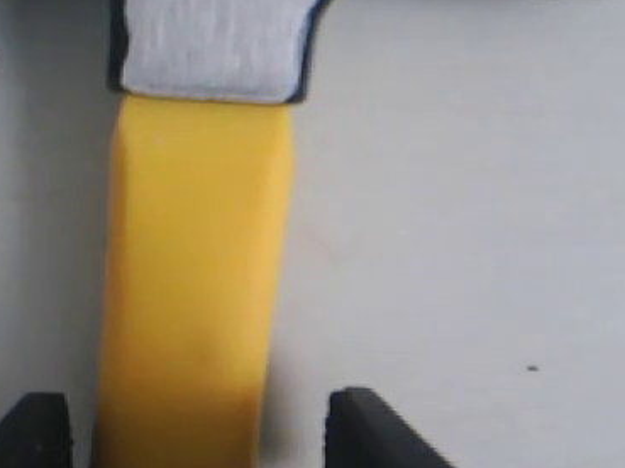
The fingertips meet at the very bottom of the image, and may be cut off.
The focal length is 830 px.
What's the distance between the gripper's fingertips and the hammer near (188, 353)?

The hammer near (188, 353) is 20 millimetres away.

